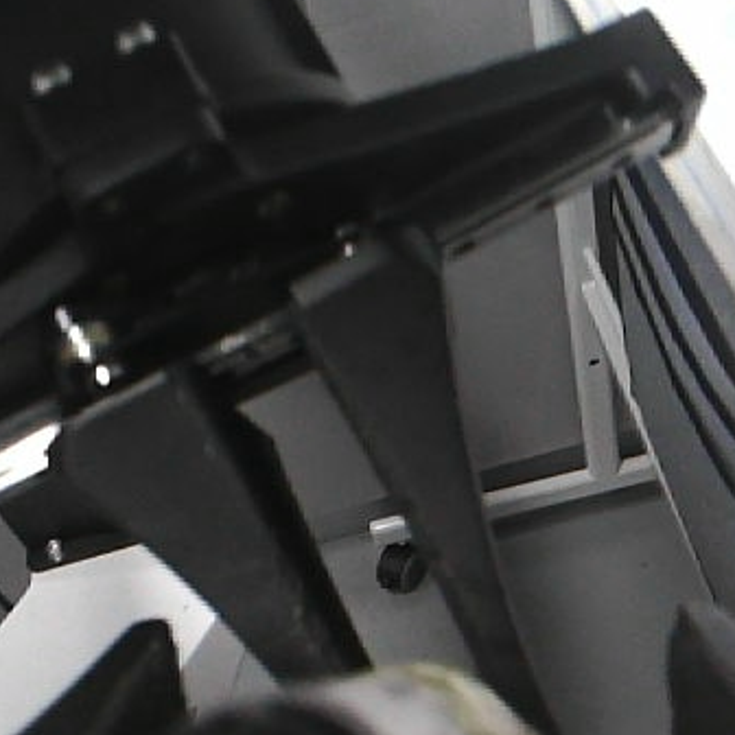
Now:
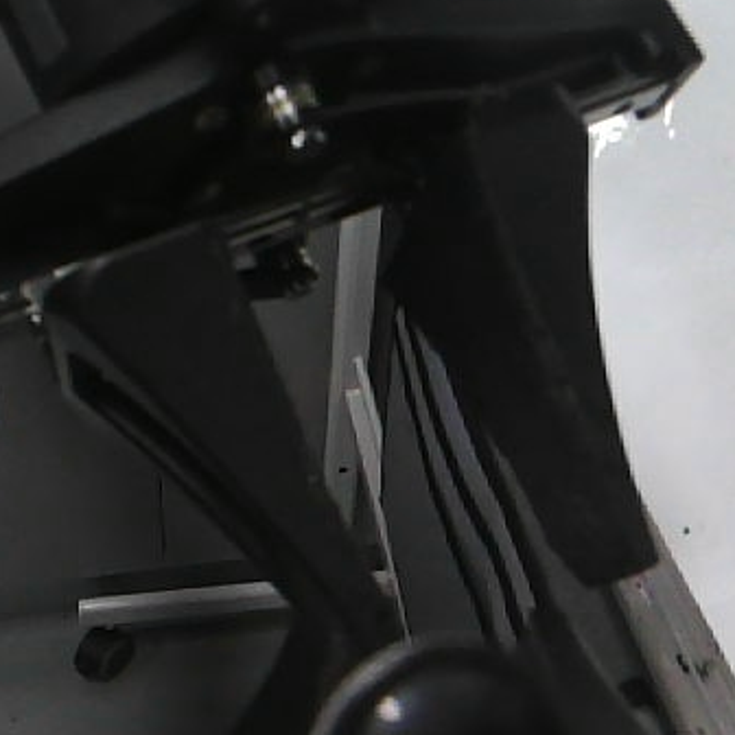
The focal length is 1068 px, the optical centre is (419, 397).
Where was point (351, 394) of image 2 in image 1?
[586, 287]
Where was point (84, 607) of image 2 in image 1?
[375, 527]
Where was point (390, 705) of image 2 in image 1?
moved
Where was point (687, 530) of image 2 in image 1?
out of view
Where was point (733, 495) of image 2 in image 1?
out of view
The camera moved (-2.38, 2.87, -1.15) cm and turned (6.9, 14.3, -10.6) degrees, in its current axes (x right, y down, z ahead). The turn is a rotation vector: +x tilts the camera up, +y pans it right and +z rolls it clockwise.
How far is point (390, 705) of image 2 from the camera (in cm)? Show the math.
In image 1: it moved, so can't triangulate
Depth ≈ 8.7 cm
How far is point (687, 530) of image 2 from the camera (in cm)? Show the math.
In image 1: out of view, so can't triangulate
Depth ≈ 32.0 cm
